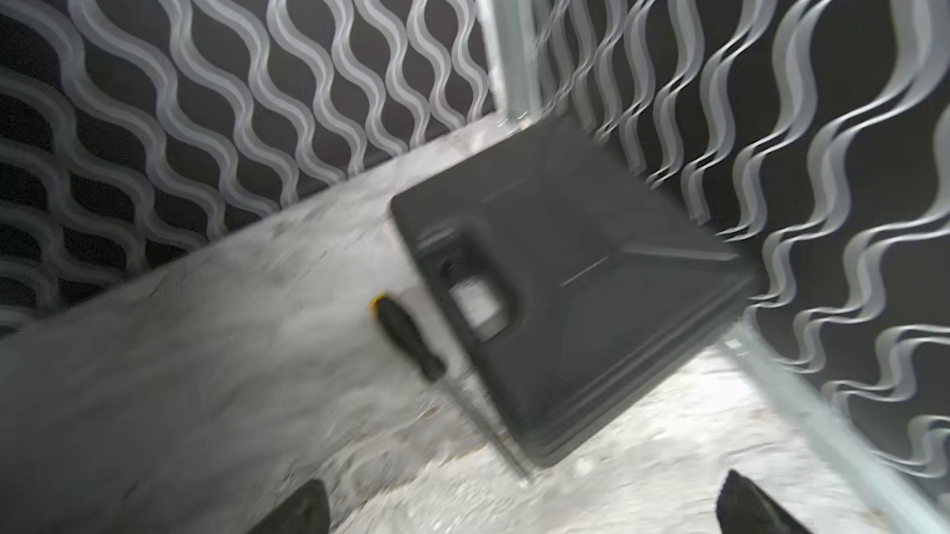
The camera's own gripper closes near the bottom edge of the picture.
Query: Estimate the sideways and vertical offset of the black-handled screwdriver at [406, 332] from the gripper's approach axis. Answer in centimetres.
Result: 10.4 centimetres left / 8.8 centimetres down
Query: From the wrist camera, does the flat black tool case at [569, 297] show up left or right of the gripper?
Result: right
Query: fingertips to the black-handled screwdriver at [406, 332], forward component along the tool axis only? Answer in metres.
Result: 0.201 metres
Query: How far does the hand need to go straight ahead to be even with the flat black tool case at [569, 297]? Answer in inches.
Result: 6.8 inches
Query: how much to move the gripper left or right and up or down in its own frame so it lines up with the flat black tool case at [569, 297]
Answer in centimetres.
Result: 2.1 centimetres right / 4.1 centimetres down
